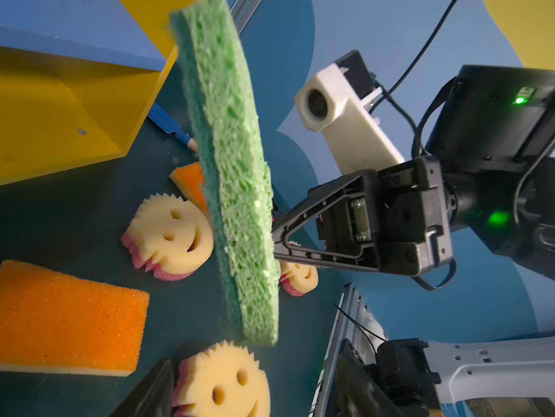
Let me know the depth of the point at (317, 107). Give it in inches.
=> It's about 7in away.
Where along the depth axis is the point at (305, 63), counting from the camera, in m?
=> Its depth is about 0.63m.
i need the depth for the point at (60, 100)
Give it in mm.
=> About 276mm.
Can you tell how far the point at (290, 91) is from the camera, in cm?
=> About 65cm.
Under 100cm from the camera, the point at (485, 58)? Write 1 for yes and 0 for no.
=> 1
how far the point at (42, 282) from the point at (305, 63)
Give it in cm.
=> I'd say 65cm.
